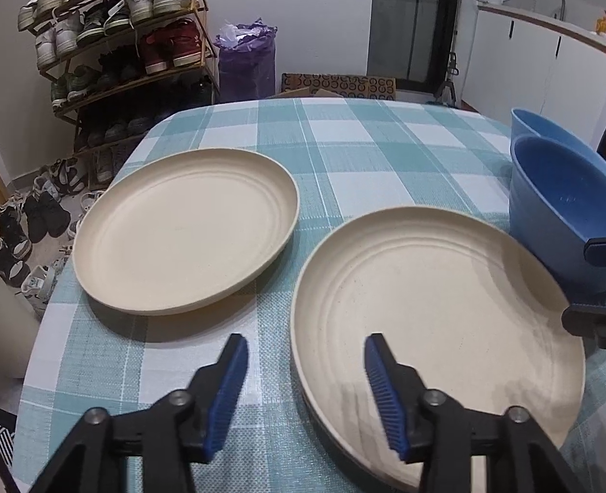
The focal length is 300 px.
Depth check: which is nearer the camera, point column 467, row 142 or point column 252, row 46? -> point column 467, row 142
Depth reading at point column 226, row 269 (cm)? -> 20.9
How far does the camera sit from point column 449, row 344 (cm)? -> 16.3
